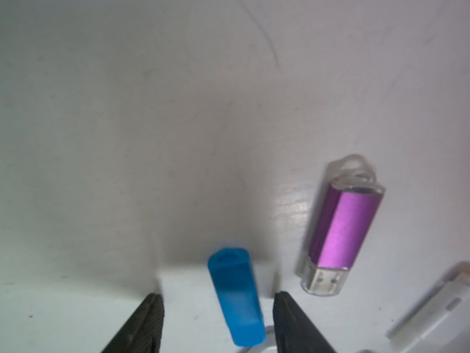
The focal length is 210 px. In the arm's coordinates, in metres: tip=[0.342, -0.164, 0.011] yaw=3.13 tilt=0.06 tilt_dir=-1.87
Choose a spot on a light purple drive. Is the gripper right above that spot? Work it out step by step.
Light purple drive: at (342, 225)
Spot straight below the gripper: (221, 302)
Offset right in the image ≈ 0.044 m
Offset up in the image ≈ 0.042 m
Image right, in the arm's axes = (cos(yaw), sin(yaw)) = (cos(3.13), sin(3.13)) = (-1.000, 0.012)
Image up, in the arm's axes = (-sin(yaw), cos(yaw)) = (-0.012, -1.000)
Move = offset right × image right + offset up × image up = 0.044 × (-1.000, 0.012) + 0.042 × (-0.012, -1.000) = (-0.045, -0.041) m
Goal = tip + move = (0.342, -0.164) + (-0.045, -0.041) = (0.297, -0.205) m
Distance to move = √((-0.045)² + (-0.041)²) = 0.061 m
Lined up (within 0.02 m)? 0.061 ≥ 0.02, so no
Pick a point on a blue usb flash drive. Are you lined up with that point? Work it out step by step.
Blue usb flash drive: at (235, 297)
Spot straight below the gripper: (221, 302)
Offset right in the image ≈ 0.006 m
Offset up in the image ≈ 0.006 m
Image right, in the arm's axes = (cos(yaw), sin(yaw)) = (cos(3.13), sin(3.13)) = (-1.000, 0.012)
Image up, in the arm's axes = (-sin(yaw), cos(yaw)) = (-0.012, -1.000)
Move = offset right × image right + offset up × image up = 0.006 × (-1.000, 0.012) + 0.006 × (-0.012, -1.000) = (-0.006, -0.006) m
Goal = tip + move = (0.342, -0.164) + (-0.006, -0.006) = (0.336, -0.170) m
Distance to move = √((-0.006)² + (-0.006)²) = 0.008 m
Lined up (within 0.02 m)? 0.008 < 0.02, so yes
